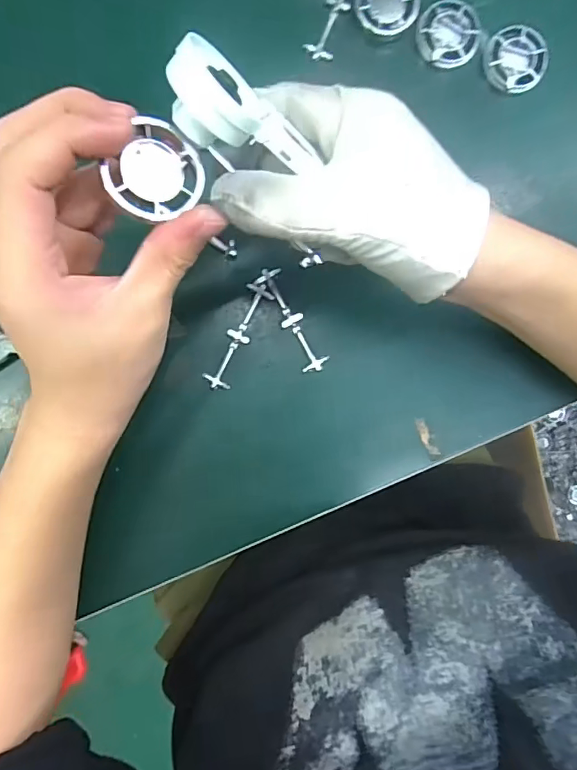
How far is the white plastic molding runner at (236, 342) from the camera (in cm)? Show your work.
Edges: (263, 284), (212, 390)
Physical size: about 7.5 cm
Apparent size = sqrt((263 - 212)^2 + (390 - 284)^2) = 118 px
Focal length: about 510 px
Depth = focal length * physical size / apparent size = 510 * 7.5 / 118 = 32.4 cm
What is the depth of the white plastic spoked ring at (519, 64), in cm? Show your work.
Edges: (517, 24), (517, 95)
Physical size: about 4.6 cm
Apparent size = 95 - 24 = 71 px
Depth = focal length * physical size / apparent size = 510 * 4.6 / 71 = 33.0 cm
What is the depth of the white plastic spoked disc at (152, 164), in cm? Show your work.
Edges: (121, 150), (196, 205)
Physical size: about 3.6 cm
Apparent size = sqrt((196 - 121)^2 + (205 - 150)^2) = 93 px
Depth = focal length * physical size / apparent size = 510 * 3.6 / 93 = 19.7 cm
